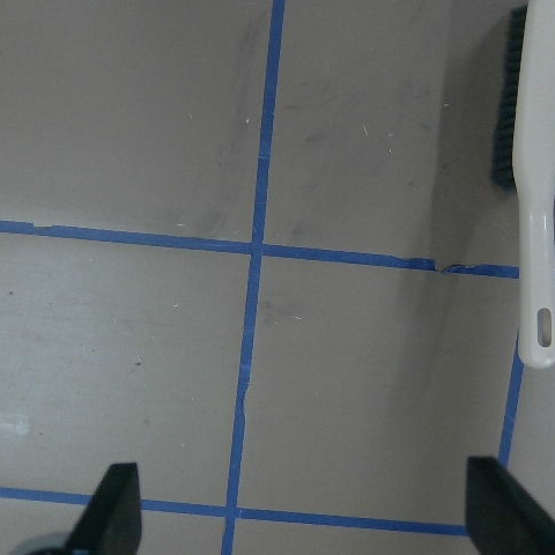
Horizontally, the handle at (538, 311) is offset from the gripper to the right.
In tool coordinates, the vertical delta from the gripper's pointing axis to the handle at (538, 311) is 0.5 inches up.
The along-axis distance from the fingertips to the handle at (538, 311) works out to 8.8 inches.
